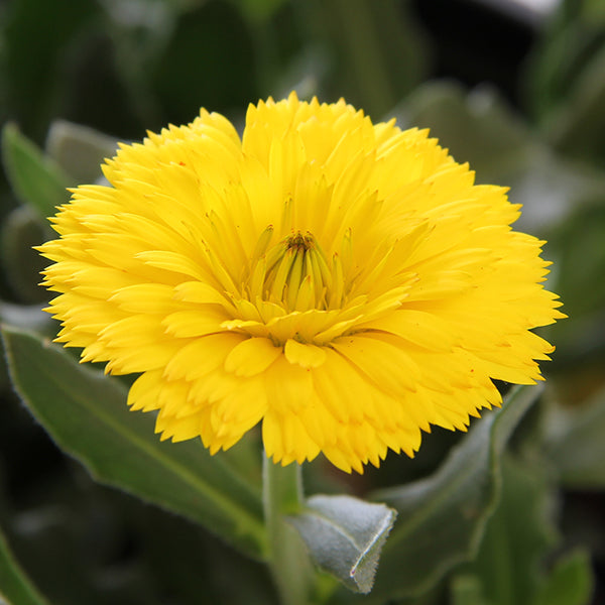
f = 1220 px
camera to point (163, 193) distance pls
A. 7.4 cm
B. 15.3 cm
B.
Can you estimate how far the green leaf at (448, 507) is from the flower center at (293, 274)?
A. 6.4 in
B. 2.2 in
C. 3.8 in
B.
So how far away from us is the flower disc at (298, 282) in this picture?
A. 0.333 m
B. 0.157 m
B.
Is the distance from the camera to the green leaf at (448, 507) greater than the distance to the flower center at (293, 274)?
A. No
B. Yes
B.
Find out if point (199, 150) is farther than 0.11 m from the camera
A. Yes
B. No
A.
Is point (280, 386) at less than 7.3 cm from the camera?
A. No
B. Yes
A.
